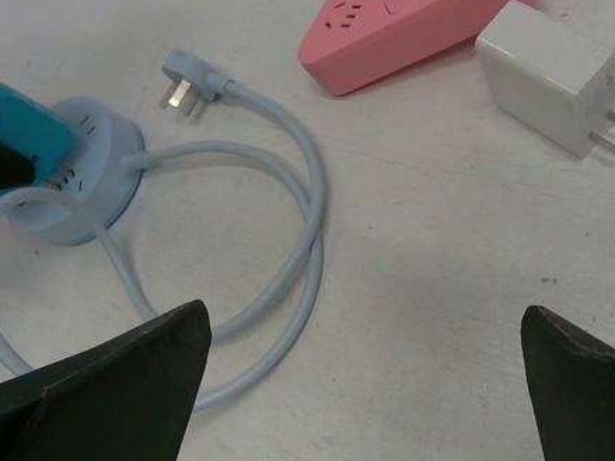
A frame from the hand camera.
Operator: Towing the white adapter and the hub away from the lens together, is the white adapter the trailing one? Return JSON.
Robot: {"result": "yes"}
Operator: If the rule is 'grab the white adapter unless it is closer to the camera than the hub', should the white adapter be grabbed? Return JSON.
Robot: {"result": "no"}
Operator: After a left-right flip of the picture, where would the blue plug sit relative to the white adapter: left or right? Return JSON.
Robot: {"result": "right"}
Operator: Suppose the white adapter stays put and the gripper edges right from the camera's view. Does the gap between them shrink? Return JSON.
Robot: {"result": "yes"}
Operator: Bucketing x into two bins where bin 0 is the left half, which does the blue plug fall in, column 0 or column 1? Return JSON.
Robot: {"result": "column 0"}
